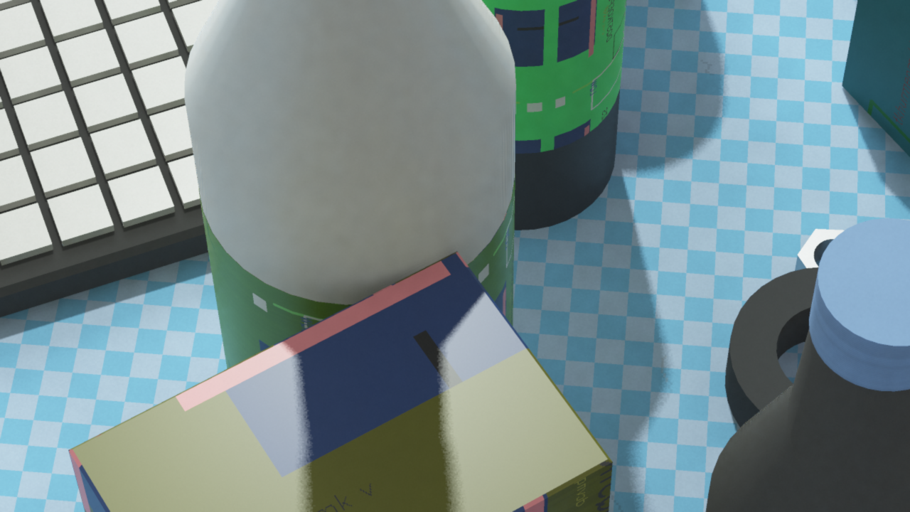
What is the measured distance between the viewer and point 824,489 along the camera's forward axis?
552 mm

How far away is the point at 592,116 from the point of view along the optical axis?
2.510 feet

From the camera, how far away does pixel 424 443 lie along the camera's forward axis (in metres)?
0.573

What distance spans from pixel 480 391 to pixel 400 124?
63mm

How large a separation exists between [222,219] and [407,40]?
0.073 m

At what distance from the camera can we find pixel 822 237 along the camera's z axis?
0.785m

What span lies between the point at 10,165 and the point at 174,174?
0.050 meters

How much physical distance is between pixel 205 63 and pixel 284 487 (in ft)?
0.316

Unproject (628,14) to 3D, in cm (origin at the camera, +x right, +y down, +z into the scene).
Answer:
(5.6, -7.8, 84.6)

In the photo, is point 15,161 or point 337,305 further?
point 15,161

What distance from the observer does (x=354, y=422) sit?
1.891 feet

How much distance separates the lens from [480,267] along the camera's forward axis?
619 mm

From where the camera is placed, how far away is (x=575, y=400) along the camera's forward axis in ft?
2.512

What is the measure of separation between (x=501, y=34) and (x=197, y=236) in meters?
0.211

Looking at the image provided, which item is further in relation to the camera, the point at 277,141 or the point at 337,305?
the point at 337,305

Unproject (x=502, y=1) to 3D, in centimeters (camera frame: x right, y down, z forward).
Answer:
(1.3, -6.9, 70.9)

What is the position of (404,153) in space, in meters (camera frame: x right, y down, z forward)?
(-0.011, -0.022, 0.571)

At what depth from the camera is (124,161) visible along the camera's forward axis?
2.607ft

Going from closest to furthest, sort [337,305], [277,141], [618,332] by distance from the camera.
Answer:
[277,141] < [337,305] < [618,332]

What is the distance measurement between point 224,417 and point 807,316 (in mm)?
242

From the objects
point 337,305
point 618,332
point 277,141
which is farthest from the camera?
point 618,332

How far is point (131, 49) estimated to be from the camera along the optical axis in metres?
0.819
